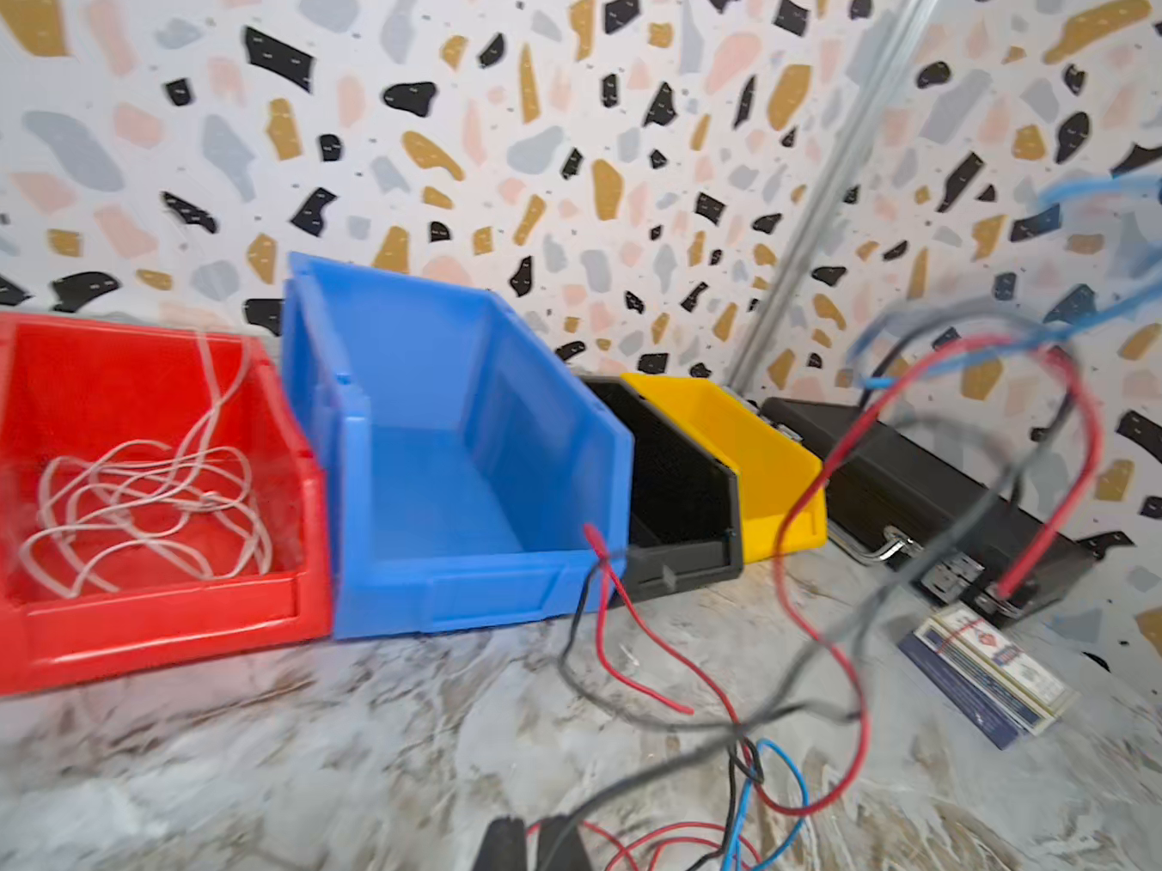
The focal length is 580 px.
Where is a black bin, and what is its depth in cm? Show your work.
Location: (683, 487)
Endpoints: (656, 407), (691, 588)
Size in pixels = √((691 - 656)² + (588 - 407)²) = 184 px
Physical size ≈ 13.8 cm
Depth = focal length · physical size / size in pixels = 580 · 13.8 / 184 = 43.5 cm
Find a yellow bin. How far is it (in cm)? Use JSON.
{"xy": [775, 465], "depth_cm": 49.3}
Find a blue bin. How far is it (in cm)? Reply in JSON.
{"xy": [471, 451], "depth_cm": 45.9}
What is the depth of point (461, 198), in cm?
57.7
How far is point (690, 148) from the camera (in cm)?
66.3
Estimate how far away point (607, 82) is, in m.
0.580
